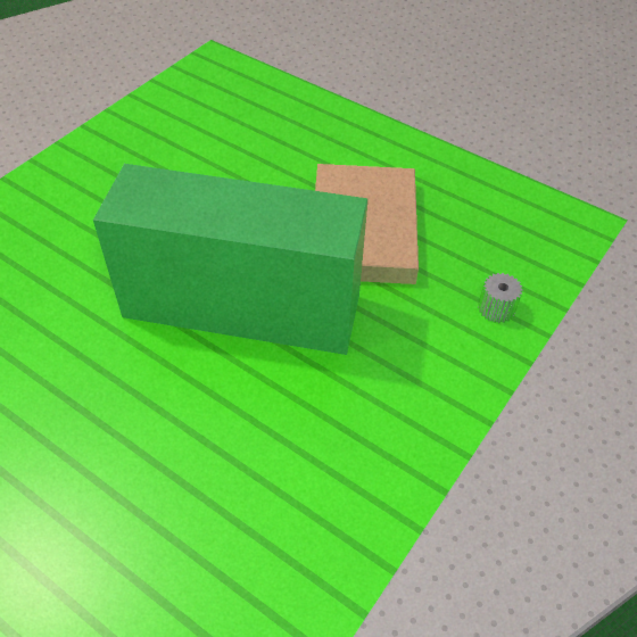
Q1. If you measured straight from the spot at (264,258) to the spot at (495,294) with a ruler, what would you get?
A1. 16.8 centimeters

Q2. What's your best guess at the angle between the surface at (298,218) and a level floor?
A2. 0°

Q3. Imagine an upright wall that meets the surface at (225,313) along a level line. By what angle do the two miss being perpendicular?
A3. 90°

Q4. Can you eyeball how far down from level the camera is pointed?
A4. 51°

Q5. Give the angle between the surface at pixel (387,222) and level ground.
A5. 0°

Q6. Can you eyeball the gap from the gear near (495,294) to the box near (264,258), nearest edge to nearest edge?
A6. 8.5 centimeters

